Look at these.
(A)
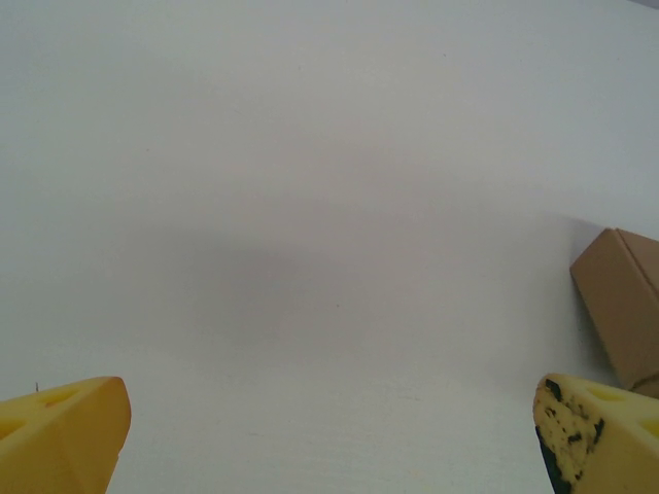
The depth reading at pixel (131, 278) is 22.4 cm.
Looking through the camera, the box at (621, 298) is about 23.7 cm away.
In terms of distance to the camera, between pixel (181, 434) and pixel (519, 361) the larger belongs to pixel (519, 361).
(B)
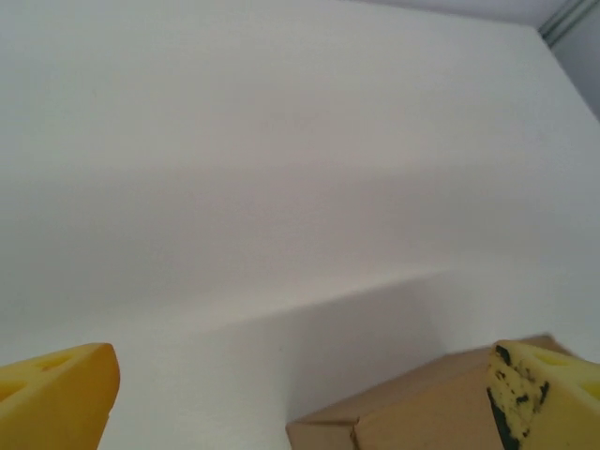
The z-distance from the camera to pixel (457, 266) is 36.1 cm.
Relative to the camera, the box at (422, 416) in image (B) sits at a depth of 18.1 cm.
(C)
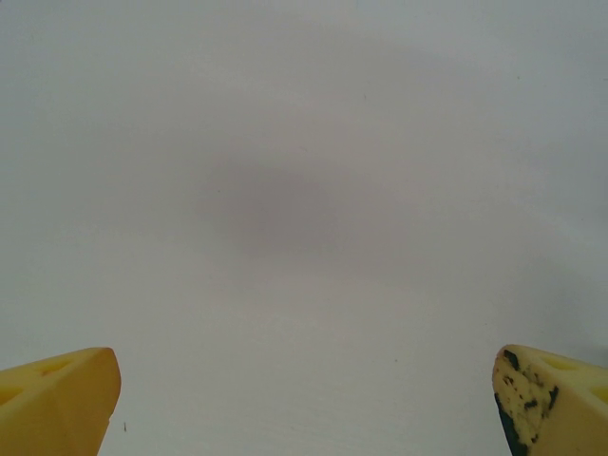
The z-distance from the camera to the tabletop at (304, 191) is 25.5 cm.
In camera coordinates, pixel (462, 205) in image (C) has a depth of 26.4 cm.
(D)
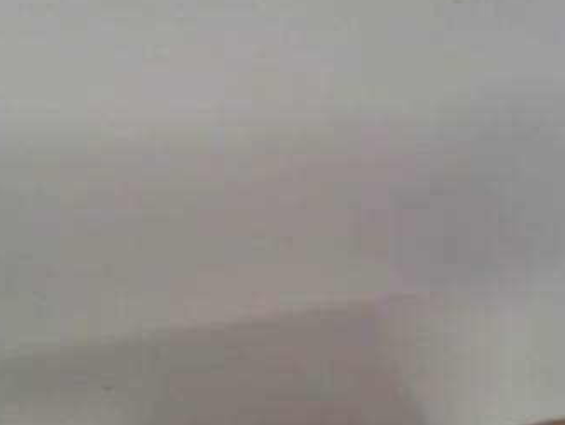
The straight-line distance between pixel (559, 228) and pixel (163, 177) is 25.0 cm.
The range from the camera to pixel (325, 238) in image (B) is 32.6 cm.
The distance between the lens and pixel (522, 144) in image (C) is 28.4 cm.
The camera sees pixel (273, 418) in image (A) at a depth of 21.0 cm.
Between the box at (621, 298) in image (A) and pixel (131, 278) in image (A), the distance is 28.4 cm.
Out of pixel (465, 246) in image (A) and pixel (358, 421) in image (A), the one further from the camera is pixel (465, 246) in image (A).
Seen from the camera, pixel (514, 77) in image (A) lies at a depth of 35.8 cm.
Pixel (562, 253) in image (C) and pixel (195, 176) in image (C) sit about 26.2 cm from each other.
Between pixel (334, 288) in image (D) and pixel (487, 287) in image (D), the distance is 9.9 cm.
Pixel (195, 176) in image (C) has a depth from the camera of 25.0 cm.
